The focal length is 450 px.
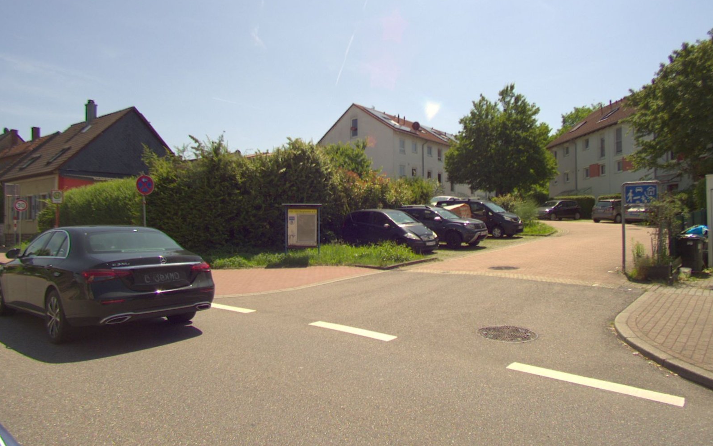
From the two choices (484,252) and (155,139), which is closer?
(484,252)

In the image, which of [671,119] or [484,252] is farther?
[671,119]

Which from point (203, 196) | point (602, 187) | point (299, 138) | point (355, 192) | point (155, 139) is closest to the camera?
point (203, 196)

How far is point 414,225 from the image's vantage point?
16155 mm

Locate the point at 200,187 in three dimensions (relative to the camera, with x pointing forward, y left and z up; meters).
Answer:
(14.53, 5.09, 1.12)

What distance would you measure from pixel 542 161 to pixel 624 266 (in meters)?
28.8

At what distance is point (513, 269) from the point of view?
11.2m

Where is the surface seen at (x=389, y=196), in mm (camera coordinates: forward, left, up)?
(19887, -1457, 1148)

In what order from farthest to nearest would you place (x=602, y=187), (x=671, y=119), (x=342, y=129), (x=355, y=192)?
1. (x=342, y=129)
2. (x=602, y=187)
3. (x=671, y=119)
4. (x=355, y=192)

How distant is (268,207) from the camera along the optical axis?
1558cm

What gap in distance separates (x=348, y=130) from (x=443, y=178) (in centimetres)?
1272

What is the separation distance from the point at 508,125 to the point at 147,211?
32.6 meters

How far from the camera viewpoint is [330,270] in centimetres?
1241

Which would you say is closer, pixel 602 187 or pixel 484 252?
pixel 484 252

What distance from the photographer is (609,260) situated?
12.7 meters

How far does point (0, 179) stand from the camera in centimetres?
3519

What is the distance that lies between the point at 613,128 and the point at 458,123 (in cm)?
1316

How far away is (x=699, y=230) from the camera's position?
1084 centimetres

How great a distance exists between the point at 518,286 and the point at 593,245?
8982 millimetres

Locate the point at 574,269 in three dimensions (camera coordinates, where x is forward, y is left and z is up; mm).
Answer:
(11156, -5371, -1106)

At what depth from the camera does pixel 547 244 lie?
706 inches

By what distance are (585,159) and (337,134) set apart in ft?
83.5

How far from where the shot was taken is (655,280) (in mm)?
9495
